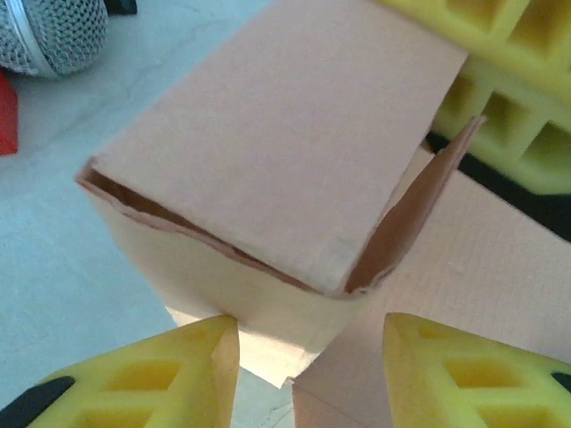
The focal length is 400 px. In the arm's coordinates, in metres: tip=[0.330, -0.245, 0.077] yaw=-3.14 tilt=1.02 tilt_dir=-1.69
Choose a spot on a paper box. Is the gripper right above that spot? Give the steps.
Paper box: at (284, 144)
Where the gripper would land: (311, 336)
Offset right in the image ≈ -0.013 m
Offset up in the image ≈ 0.018 m
Image right, in the arm's axes = (cos(yaw), sin(yaw)) = (cos(-3.14), sin(-3.14)) = (-1.000, -0.002)
Image up, in the arm's axes = (-sin(yaw), cos(yaw)) = (0.002, -1.000)
Move = offset right × image right + offset up × image up = -0.013 × (-1.000, -0.002) + 0.018 × (0.002, -1.000) = (0.013, -0.018) m
Goal = tip + move = (0.330, -0.245) + (0.013, -0.018) = (0.343, -0.263) m
Length of the move = √(0.013² + (-0.018)²) = 0.022 m
Lined up (within 0.02 m)? 0.022 ≥ 0.02, so no
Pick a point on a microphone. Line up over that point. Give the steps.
Microphone: at (45, 7)
Where the gripper would land: (311, 336)
Offset right in the image ≈ -0.097 m
Offset up in the image ≈ 0.115 m
Image right, in the arm's axes = (cos(yaw), sin(yaw)) = (cos(-3.14), sin(-3.14)) = (-1.000, -0.002)
Image up, in the arm's axes = (-sin(yaw), cos(yaw)) = (0.002, -1.000)
Move = offset right × image right + offset up × image up = -0.097 × (-1.000, -0.002) + 0.115 × (0.002, -1.000) = (0.097, -0.115) m
Goal = tip + move = (0.330, -0.245) + (0.097, -0.115) = (0.427, -0.360) m
Length of the move = √(0.097² + (-0.115)²) = 0.150 m
Lined up to begin with (within 0.02 m)? 0.150 ≥ 0.02, so no
